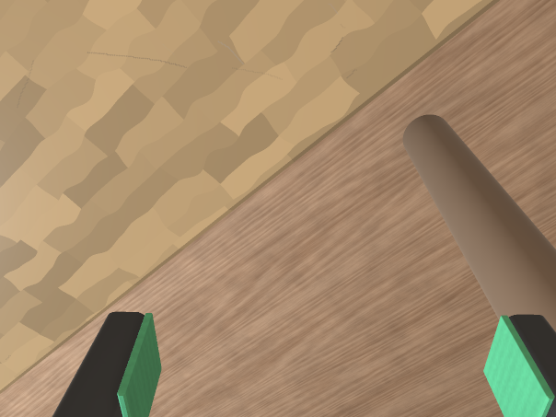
Depth comparison of the point at column 6, row 67 and the point at column 302, row 313: the farther is the point at column 302, row 313.
The point at column 184, row 266 lies at roughly 1085 mm from the camera.
From the viewpoint of this photo, the point at column 317, row 216 is 1014 mm away.
Seen from the camera, the point at column 287, row 281 lies at a depth of 1099 mm.
Measured from the camera, the point at column 131, row 357 is 91 mm away.
Relative to the camera, the point at column 363, row 245 sits at a depth of 1047 mm.
